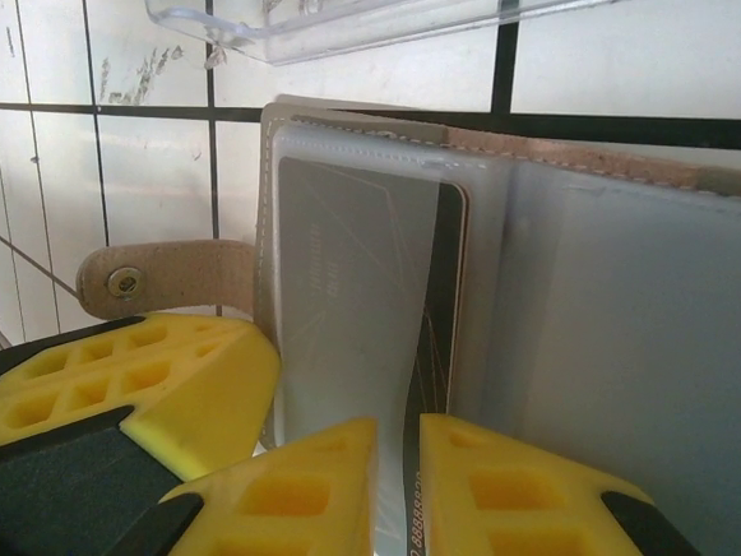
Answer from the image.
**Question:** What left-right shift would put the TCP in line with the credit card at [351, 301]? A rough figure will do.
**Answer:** left 1 centimeter

